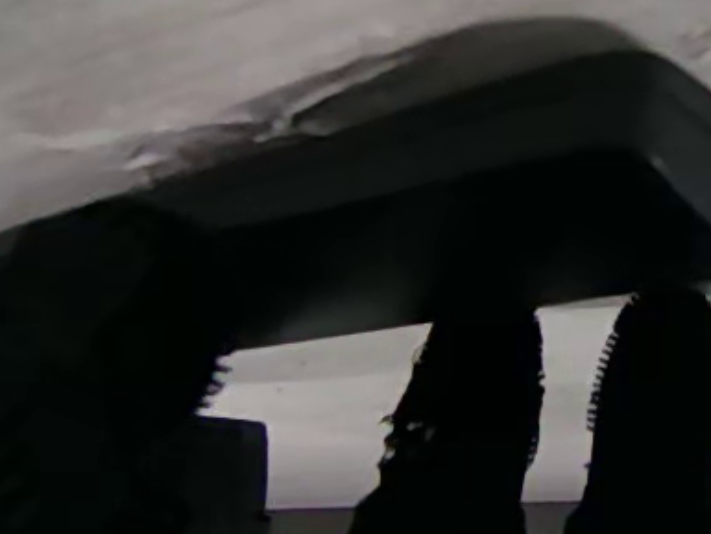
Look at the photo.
Estimate how far from the lens the spot at pixel 394,200 is. Reply in plain English.
It's roughly 9.1 centimeters from the lens.
Could you estimate how far the spot at pixel 8,0 is from the camera? Reply in plain English.
9.4 centimeters from the camera.
Which object, the spot at pixel 564,98 or the spot at pixel 228,239, has more distance to the camera? Reply in plain English.
The spot at pixel 228,239 is more distant.
Estimate the distance from the camera to the spot at pixel 335,285. Reply in plain English.
The camera is 11.2 centimeters from the spot at pixel 335,285.
Need depth of the spot at pixel 19,453 from the camera. Reply in plain English.
I'd estimate 7.5 centimeters.
